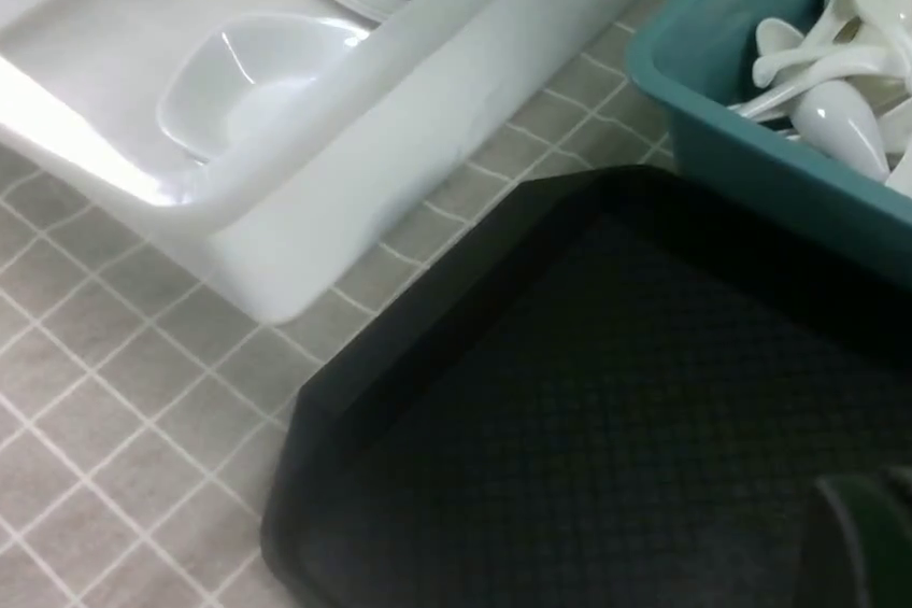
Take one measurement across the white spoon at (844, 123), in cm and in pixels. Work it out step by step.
Actual span ≈ 5.1 cm
Edge pixels: (801, 97), (882, 146)
Apparent span = √((882 - 801)² + (146 - 97)²) = 95 px
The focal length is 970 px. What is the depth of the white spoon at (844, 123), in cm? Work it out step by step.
Distance from the camera = focal length × actual span / apparent span = 970 × 5.1 / 95 = 52.1 cm
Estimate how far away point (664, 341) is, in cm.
50.5
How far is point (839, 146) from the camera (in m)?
0.53
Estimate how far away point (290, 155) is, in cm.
41.3
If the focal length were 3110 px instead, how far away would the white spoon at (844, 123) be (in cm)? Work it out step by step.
Distance from the camera = focal length × actual span / apparent span = 3110 × 5.1 / 95 = 167.0 cm
